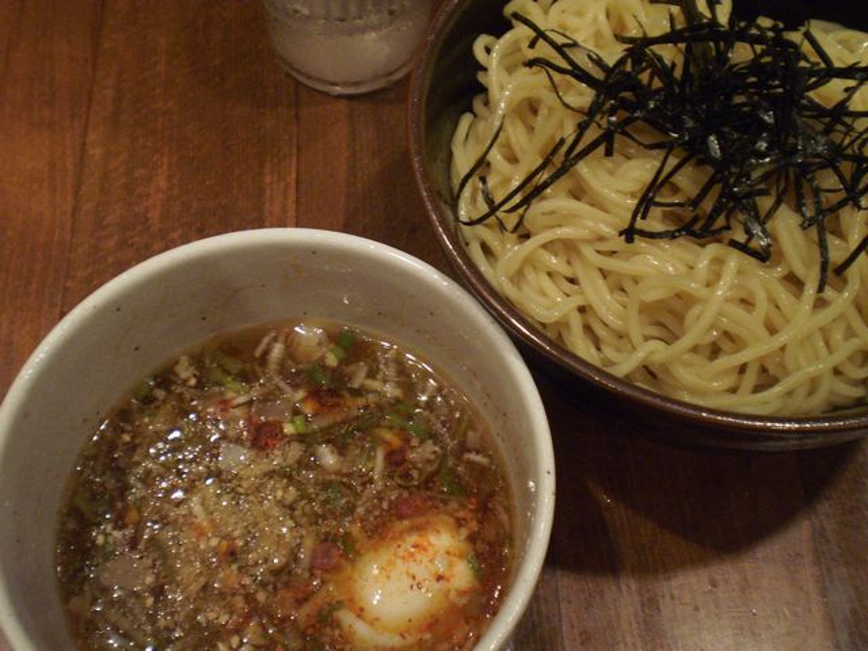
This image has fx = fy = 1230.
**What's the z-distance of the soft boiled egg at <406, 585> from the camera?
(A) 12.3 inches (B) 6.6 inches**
(A)

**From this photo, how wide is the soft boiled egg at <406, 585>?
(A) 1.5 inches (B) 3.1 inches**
(A)

